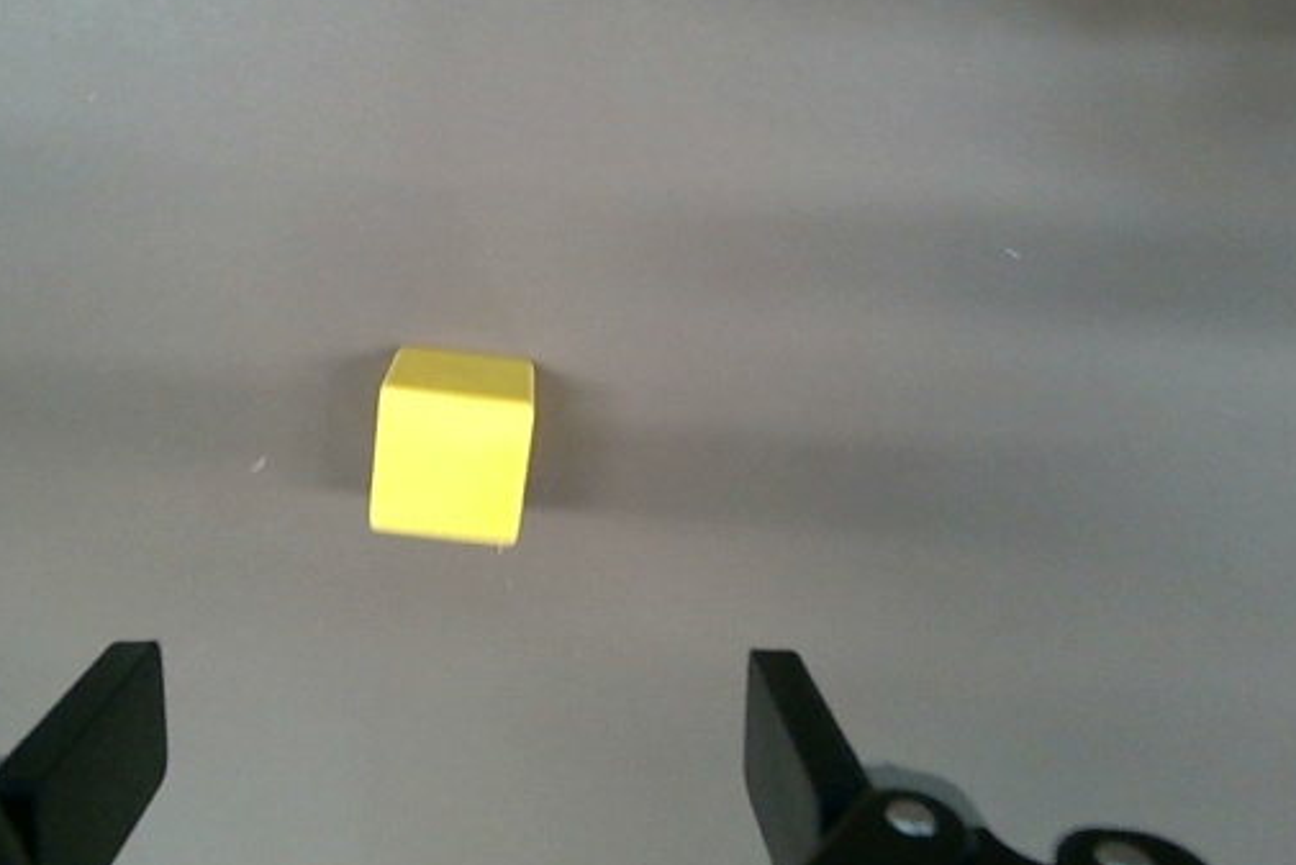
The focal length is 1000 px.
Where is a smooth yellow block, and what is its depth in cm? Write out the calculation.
Location: (458, 411)
Opposite edges: (442, 537), (463, 353)
Apparent size = √((463 − 442)² + (537 − 353)²) = 185 px
Actual size ≈ 6.4 cm
Depth = focal length × actual size / apparent size = 1000 × 6.4 / 185 = 34.6 cm
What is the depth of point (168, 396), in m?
0.369
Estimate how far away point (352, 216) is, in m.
0.351
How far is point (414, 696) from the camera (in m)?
0.401
